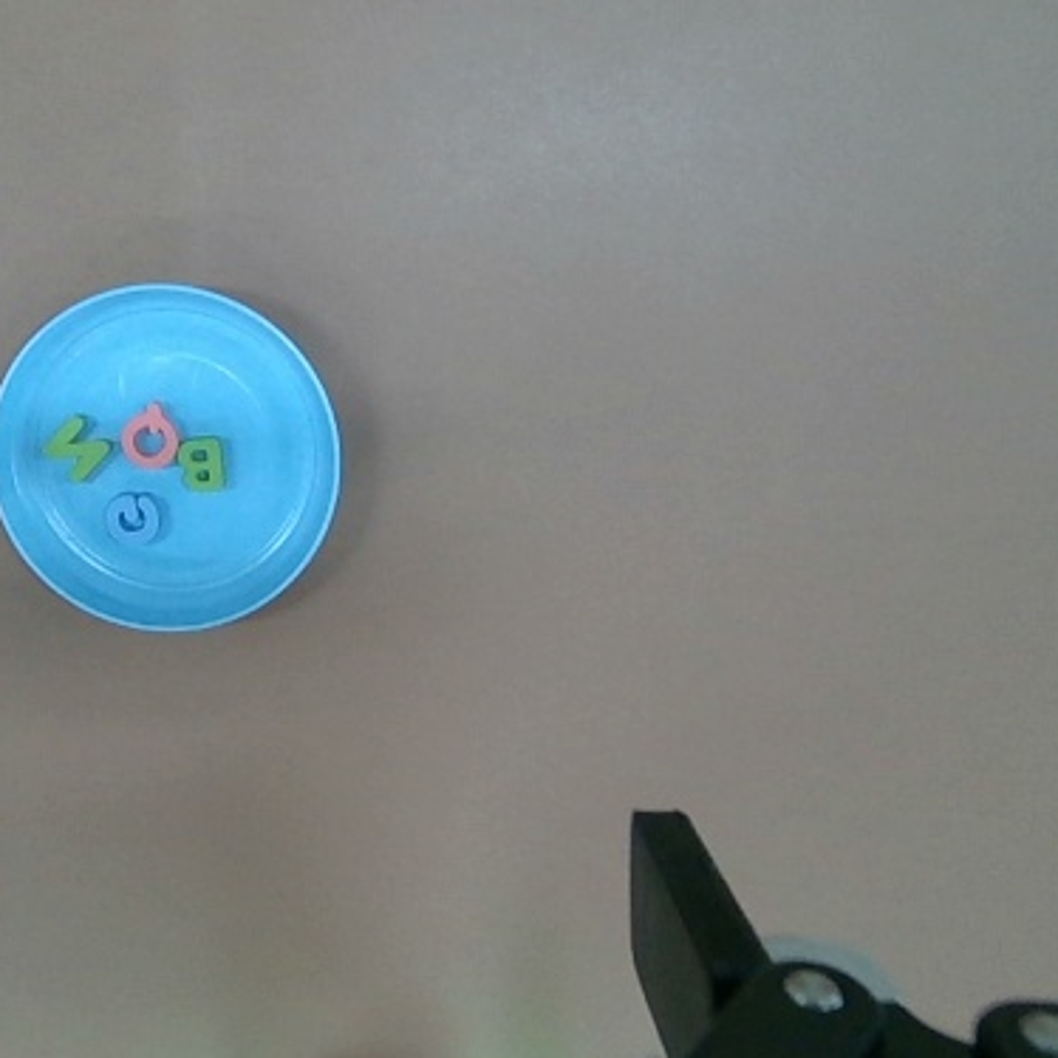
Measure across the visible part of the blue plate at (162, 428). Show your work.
Actual size ≈ 19.6 cm
Edge pixels: (165, 287), (165, 629)
Apparent size = 629 − 287 = 342 px
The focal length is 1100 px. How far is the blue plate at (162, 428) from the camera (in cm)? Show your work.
Depth = focal length × actual size ÷ apparent size = 1100 × 19.6 ÷ 342 = 63.0 cm
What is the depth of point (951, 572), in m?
0.640
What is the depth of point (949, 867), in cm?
67.0
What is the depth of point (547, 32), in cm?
59.5
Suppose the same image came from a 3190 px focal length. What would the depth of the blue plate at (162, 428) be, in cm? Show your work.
Depth = focal length × actual size ÷ apparent size = 3190 × 19.6 ÷ 342 = 182.8 cm
